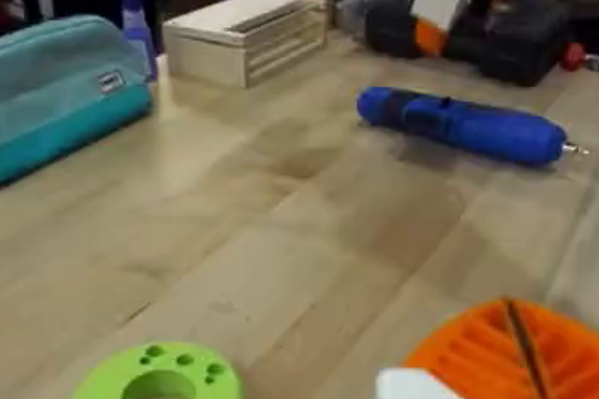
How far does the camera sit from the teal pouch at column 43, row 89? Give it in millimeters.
About 591 millimeters.
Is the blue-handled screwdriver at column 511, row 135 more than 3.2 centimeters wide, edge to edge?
Yep.
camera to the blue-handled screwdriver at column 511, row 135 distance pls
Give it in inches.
About 24.3 inches.
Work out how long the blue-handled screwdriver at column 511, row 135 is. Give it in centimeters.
About 22.9 centimeters.
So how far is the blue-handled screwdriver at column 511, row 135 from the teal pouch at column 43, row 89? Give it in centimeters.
About 41.9 centimeters.
